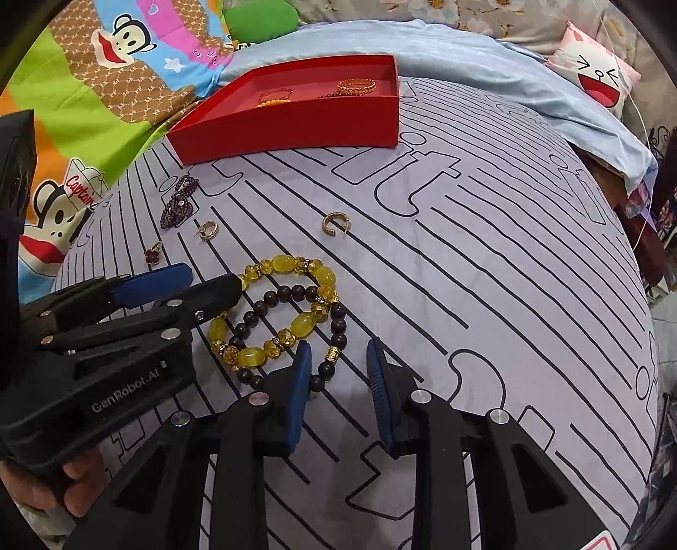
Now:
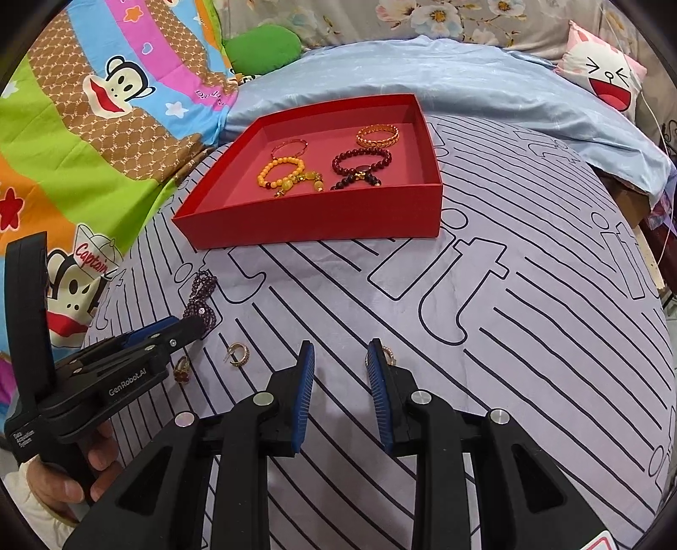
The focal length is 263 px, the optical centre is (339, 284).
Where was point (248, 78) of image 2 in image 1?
[243, 46]
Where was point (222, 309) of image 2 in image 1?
[199, 202]
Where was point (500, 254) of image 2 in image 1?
[453, 163]
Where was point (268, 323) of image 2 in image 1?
[239, 205]
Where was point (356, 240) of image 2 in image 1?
[325, 147]
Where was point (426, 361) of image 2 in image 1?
[381, 228]
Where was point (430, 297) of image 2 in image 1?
[385, 183]
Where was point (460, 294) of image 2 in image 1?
[414, 184]
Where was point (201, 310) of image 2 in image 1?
[180, 202]
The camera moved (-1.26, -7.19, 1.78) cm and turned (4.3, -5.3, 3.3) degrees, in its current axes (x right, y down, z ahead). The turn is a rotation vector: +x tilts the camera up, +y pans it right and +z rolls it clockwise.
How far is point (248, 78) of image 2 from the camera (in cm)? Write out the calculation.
Match in image 1: (243, 46)
Lens distortion: too large to triangulate
Depth by eye ≈ 73.8 cm
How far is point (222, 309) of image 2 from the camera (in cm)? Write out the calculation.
Match in image 1: (199, 202)
Lens distortion: too large to triangulate
Depth by eye ≈ 20.0 cm
